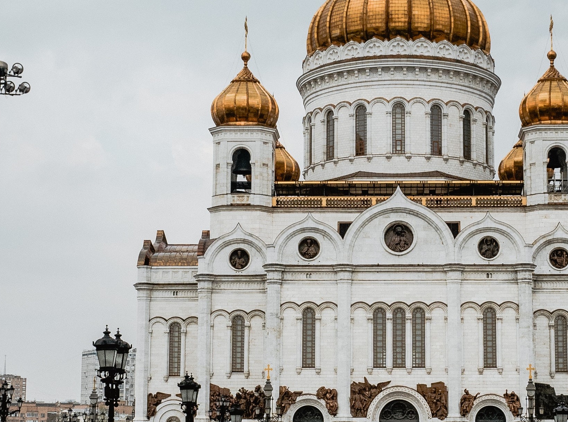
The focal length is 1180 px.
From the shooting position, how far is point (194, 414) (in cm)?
3470

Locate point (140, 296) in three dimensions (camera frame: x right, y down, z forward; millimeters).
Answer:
(-7058, 4247, 58991)

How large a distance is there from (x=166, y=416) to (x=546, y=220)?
816 inches

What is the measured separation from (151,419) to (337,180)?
15.5 meters

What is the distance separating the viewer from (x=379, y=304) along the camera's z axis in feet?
185

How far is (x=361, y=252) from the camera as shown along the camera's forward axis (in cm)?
5691

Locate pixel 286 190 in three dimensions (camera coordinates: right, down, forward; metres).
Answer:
(0.13, -1.04, 60.46)

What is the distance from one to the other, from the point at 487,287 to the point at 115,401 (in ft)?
120

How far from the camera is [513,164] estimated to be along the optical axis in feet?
206

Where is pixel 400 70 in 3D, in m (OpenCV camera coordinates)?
(6.06, -7.27, 61.56)

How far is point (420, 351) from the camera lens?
182ft

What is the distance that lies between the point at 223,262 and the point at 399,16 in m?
16.0

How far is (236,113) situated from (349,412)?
52.3 feet

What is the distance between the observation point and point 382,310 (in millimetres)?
56378

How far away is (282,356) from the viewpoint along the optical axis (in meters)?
56.1

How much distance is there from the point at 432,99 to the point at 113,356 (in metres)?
41.5

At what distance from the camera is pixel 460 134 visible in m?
62.0

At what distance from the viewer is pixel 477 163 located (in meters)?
62.4

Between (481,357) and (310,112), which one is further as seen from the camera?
(310,112)
